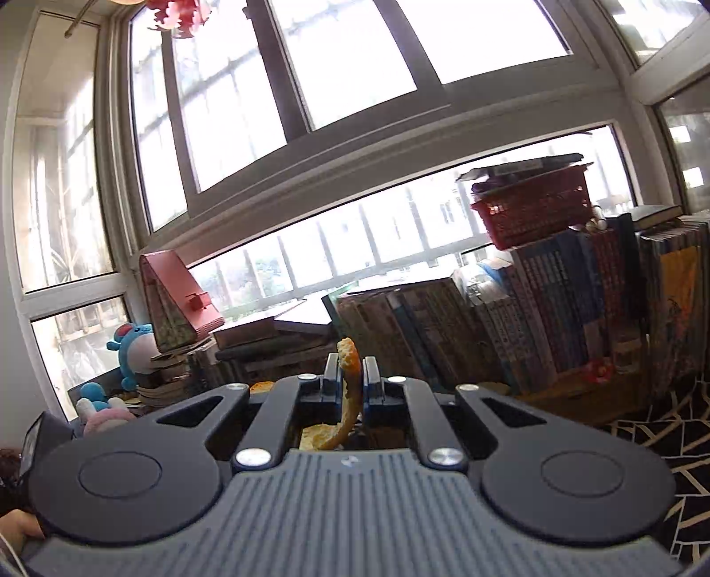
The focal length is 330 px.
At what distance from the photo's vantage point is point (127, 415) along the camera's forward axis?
0.59m

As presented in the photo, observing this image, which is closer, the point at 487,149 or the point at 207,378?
the point at 487,149

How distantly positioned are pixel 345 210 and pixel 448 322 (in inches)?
15.31

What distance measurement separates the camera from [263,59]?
660 mm

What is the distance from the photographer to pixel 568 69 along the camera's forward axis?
452 millimetres

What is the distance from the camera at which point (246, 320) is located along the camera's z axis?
65.7cm

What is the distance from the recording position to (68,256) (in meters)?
0.75

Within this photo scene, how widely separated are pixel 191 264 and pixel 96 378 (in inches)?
18.09

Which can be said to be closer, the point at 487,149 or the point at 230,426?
the point at 230,426

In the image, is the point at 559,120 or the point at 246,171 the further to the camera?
the point at 246,171

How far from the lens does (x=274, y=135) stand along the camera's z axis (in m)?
0.74

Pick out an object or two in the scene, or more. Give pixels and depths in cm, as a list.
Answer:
- red basket (533, 209): 44.9 cm

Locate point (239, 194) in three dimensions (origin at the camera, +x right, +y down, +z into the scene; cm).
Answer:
(-25.6, -20.3, 71.9)

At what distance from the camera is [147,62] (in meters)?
0.87

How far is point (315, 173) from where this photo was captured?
0.67 m

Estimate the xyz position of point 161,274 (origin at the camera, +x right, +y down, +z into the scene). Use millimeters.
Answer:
(-452, -19, 703)

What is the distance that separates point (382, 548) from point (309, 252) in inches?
32.02

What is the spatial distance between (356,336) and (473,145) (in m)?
0.42
